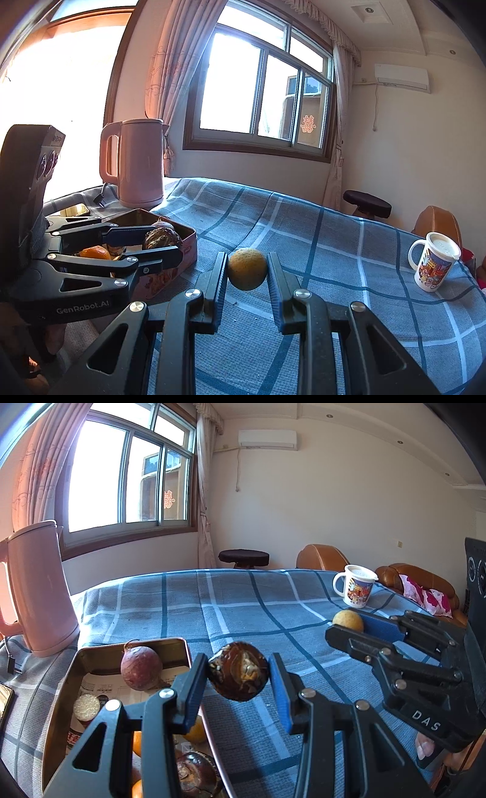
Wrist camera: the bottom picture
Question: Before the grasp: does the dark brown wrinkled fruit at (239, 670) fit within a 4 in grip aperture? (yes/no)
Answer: yes

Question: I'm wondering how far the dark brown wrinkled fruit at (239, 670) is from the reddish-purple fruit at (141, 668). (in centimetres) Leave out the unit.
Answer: 12.0

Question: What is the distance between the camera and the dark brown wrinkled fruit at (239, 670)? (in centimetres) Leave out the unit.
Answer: 10.4

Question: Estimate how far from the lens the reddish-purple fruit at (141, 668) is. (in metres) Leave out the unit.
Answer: 0.166

